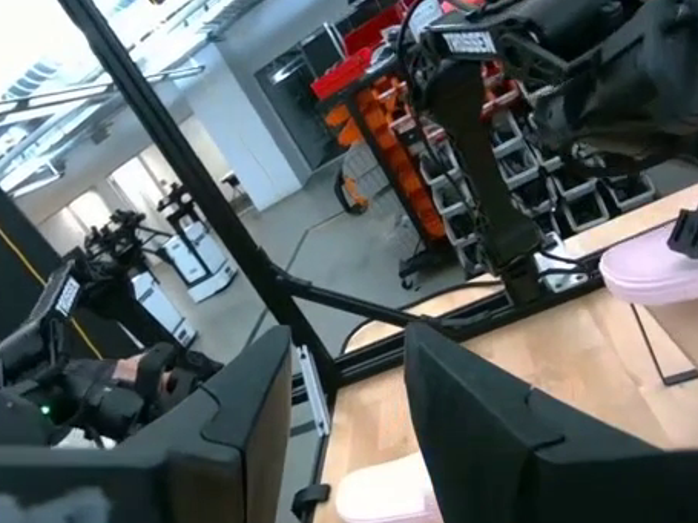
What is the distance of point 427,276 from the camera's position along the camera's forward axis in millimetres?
3198

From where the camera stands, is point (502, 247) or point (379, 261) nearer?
point (502, 247)

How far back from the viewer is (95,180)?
194.91 inches

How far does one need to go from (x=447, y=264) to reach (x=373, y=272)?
656 millimetres

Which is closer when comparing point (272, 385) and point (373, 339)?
point (272, 385)

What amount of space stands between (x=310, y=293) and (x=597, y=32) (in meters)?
0.572

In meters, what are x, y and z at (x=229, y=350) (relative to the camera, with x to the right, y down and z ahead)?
(-0.962, 0.711, 3.870)

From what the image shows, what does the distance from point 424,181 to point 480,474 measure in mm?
2950

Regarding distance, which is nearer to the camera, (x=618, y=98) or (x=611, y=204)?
(x=618, y=98)

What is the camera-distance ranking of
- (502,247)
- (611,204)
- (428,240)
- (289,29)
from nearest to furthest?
(502,247)
(611,204)
(428,240)
(289,29)

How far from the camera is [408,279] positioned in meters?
3.274

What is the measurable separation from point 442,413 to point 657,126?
0.976 feet

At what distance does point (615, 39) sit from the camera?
0.315 meters

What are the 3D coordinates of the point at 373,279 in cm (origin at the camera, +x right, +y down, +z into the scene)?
(16.1, 13.1, 353.8)

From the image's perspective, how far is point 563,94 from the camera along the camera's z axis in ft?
1.171

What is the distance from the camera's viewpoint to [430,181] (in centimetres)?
273.6

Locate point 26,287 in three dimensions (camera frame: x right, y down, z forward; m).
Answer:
(-1.598, 0.131, 2.288)

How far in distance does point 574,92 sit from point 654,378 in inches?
15.32

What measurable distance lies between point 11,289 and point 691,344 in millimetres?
2635

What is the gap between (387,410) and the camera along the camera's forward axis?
78.7cm

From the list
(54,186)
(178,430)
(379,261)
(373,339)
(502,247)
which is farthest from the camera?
(54,186)

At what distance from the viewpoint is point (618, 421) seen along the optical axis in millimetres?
561

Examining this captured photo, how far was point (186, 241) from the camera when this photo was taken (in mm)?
5322
